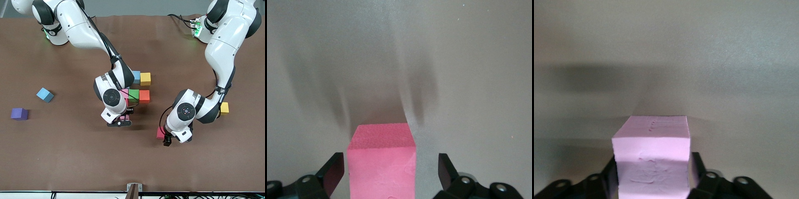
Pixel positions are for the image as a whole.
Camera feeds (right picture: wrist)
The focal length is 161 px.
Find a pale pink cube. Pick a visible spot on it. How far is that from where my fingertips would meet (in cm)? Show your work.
Where the fingertips would meet: pixel (657, 158), depth ≈ 16.4 cm
Pale pink cube: pixel (652, 160), depth ≈ 12.7 cm
Ahead = object depth − fingertip depth = 12.7 − 16.4 = -3.7 cm
Right of the fingertips ≈ -0.1 cm
Down from the fingertips ≈ -1.2 cm
Distance = √(ahead² + right² + down²) = √((-3.7)² + (-0.1)² + (-1.2)²) = 3.9 cm
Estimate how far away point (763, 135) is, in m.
0.182
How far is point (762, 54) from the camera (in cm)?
16.5
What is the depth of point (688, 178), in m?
0.131
